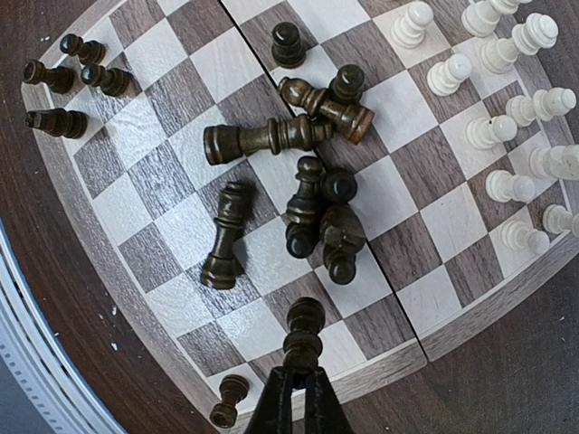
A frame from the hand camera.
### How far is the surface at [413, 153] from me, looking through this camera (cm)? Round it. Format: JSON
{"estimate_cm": 13}

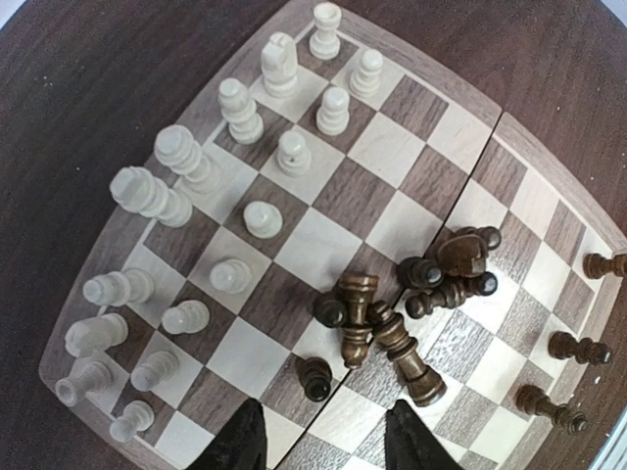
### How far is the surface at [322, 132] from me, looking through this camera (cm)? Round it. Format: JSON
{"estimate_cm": 15}

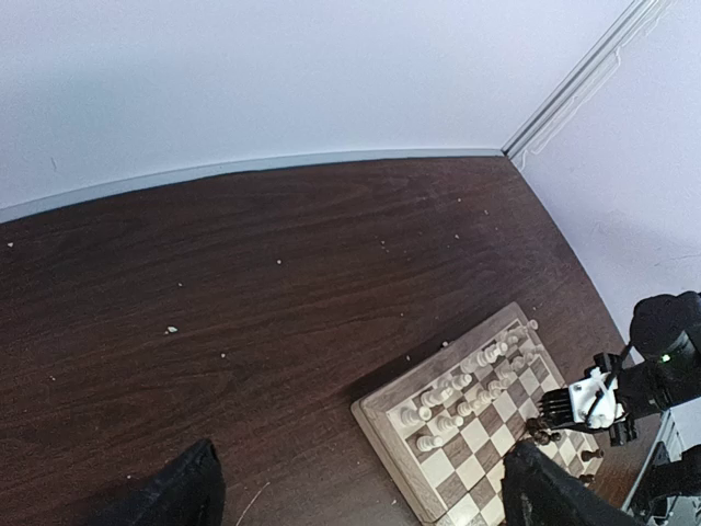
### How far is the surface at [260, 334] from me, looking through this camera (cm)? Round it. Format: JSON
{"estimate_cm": 35}

